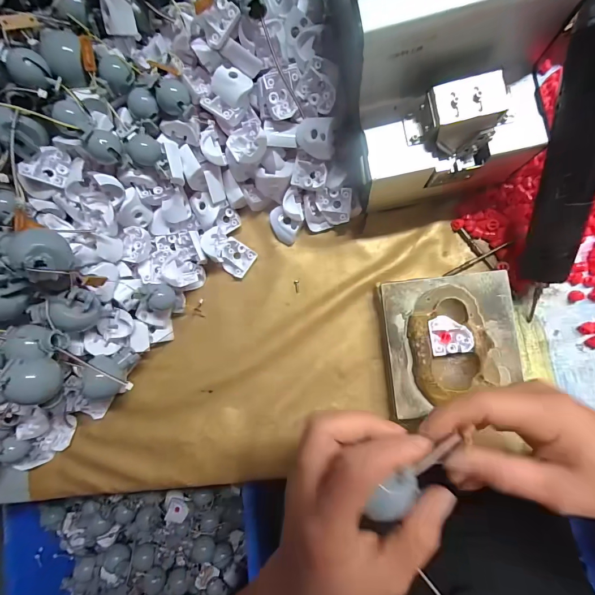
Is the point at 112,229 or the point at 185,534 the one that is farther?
the point at 185,534

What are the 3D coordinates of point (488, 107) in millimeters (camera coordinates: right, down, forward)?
(124, -123, 212)

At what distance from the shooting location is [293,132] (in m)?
0.275

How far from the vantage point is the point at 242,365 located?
325mm

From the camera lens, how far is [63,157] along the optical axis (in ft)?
0.911

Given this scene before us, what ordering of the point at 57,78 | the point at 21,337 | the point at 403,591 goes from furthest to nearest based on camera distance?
the point at 21,337
the point at 57,78
the point at 403,591

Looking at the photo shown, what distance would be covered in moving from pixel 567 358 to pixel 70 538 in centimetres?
79.2

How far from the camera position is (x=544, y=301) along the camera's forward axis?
11.38 inches

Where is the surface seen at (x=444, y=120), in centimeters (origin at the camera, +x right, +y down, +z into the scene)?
(9.7, -11.6, 21.5)

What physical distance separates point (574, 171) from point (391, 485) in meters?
0.240

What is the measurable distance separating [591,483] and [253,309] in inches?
10.35

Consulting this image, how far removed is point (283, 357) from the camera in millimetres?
316

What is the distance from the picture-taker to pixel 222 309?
33.2 cm

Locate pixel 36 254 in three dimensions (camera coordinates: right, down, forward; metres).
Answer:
(-0.183, -0.030, 0.229)

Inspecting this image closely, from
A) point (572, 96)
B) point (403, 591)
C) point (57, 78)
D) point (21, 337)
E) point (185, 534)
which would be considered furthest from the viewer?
point (185, 534)

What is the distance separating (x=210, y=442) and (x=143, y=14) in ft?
1.219

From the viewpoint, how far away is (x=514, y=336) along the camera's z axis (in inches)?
10.52

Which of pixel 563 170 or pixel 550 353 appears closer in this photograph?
pixel 563 170

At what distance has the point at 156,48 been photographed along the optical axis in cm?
27.0

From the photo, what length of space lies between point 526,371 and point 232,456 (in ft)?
0.910

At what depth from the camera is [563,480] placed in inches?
6.51

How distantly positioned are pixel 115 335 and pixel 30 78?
20.9 cm

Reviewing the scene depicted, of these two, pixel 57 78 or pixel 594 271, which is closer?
pixel 57 78
